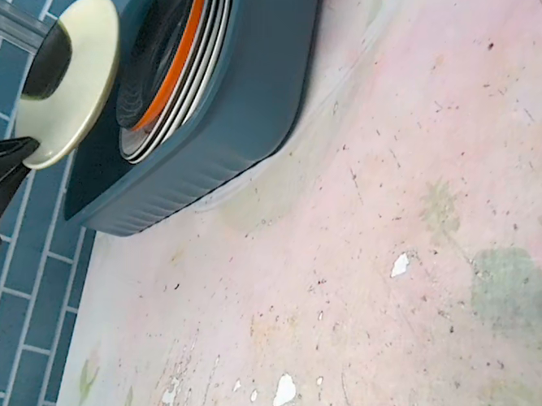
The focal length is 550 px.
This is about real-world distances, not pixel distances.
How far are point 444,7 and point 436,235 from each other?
0.417 ft

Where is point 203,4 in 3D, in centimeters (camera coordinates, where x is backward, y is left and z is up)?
(-48.3, 5.2, 14.3)

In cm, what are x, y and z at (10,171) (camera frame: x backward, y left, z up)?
(-48.8, 21.5, 1.9)

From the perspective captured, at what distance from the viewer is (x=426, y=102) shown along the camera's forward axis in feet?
0.979

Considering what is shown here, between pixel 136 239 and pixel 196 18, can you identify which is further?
pixel 136 239

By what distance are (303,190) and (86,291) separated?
45.6cm

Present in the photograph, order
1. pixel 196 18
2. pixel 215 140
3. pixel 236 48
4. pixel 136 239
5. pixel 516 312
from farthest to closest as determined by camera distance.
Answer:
pixel 136 239
pixel 196 18
pixel 215 140
pixel 236 48
pixel 516 312

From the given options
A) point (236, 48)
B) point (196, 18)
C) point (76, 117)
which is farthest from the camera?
point (76, 117)

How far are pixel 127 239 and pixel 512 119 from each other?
0.495 m

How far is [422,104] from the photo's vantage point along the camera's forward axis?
0.987 ft

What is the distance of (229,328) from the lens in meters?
0.385

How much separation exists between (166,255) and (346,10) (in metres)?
0.261

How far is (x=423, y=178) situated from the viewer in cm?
27.8

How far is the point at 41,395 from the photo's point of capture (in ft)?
2.395

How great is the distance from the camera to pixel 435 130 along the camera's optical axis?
284 mm

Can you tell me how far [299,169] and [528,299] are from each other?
20.2 cm

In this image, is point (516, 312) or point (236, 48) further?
point (236, 48)

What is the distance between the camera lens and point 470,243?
0.781ft

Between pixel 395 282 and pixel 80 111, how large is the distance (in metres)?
0.350

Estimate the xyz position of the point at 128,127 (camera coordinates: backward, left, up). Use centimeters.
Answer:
(-54.4, 13.0, 6.0)

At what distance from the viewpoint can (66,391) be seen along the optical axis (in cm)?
65.9

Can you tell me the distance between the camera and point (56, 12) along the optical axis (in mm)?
841

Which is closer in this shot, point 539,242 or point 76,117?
point 539,242
